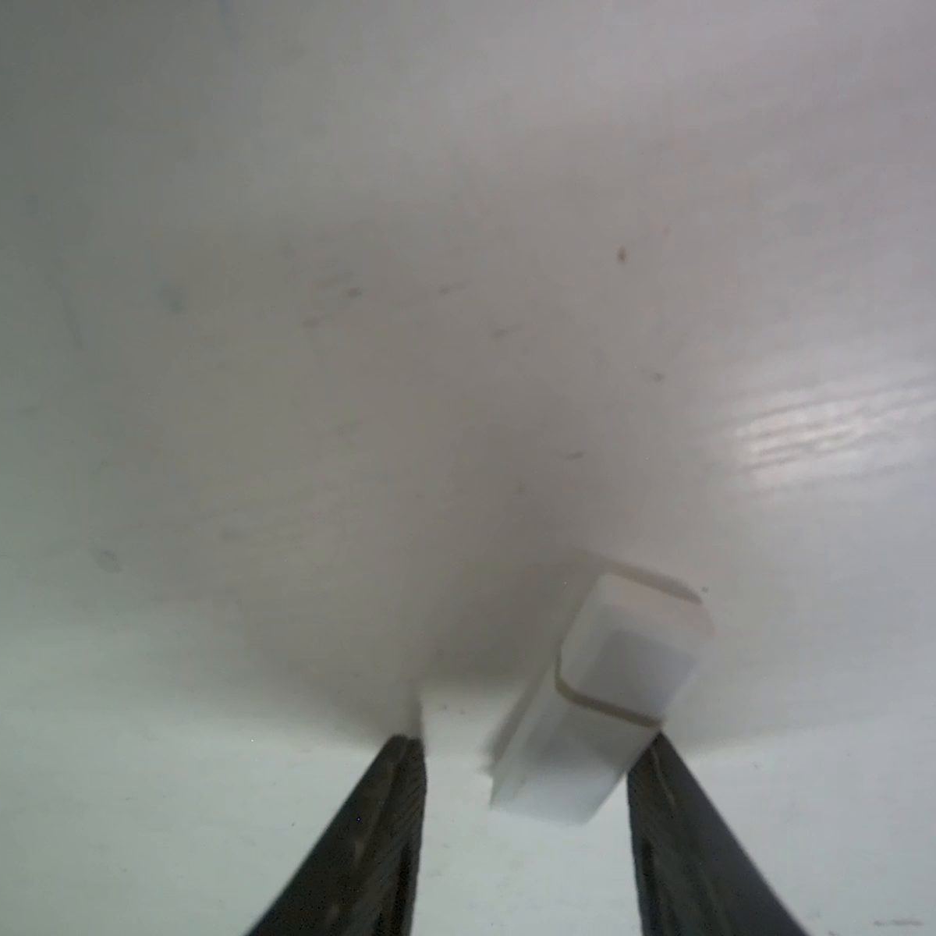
In the gripper's camera frame: up or down to point at the white block located at (599, 698)? up
What's the horizontal offset of the white block located at (599, 698) from the tool tip in this view? [centimeters] 1.0 to the right
Say the depth of the white block located at (599, 698). [centimeters] 8.3
